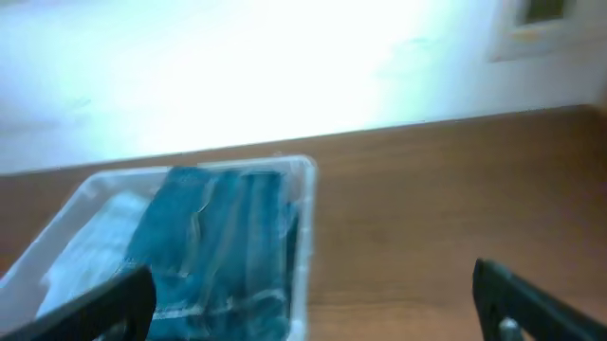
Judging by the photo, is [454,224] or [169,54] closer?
[454,224]

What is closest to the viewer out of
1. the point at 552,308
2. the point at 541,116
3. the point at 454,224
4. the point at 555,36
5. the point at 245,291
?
the point at 552,308

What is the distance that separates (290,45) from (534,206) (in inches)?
19.91

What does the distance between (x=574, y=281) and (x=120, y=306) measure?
1.717 ft

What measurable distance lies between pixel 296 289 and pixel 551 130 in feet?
2.013

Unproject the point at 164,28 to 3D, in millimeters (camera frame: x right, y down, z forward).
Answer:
(-259, -267, 581)

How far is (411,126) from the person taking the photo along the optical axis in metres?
0.693

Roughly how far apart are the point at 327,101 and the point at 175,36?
0.330 m

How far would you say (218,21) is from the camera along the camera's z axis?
0.569 meters

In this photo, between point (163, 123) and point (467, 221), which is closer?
point (467, 221)

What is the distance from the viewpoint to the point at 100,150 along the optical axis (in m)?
0.784

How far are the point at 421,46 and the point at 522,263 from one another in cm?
41.0

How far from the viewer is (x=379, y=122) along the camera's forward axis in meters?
0.705

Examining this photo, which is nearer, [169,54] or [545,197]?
[545,197]

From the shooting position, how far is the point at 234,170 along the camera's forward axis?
0.452 meters

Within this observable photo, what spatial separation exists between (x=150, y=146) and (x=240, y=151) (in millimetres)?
237

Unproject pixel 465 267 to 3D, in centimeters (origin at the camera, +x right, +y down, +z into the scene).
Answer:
(23.3, 13.9, 43.2)

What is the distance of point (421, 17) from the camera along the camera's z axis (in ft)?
1.814

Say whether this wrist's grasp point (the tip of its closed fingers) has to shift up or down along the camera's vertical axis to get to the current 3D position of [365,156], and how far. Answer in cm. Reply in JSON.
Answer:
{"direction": "up", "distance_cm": 6.1}

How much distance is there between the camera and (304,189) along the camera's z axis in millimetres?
415

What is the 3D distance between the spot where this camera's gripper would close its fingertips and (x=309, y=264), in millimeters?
401

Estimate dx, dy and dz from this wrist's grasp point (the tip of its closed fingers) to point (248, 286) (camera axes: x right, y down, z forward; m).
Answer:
(-0.057, 0.093, 0.239)

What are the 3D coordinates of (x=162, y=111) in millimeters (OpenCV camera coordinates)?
(-316, -133, 702)

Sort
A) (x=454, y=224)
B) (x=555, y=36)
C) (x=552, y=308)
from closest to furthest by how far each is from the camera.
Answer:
(x=552, y=308) → (x=454, y=224) → (x=555, y=36)

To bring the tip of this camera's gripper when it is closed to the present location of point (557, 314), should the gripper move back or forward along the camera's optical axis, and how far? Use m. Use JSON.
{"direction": "back", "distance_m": 0.032}

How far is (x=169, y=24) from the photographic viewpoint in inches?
22.66

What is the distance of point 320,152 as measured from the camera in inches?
26.80
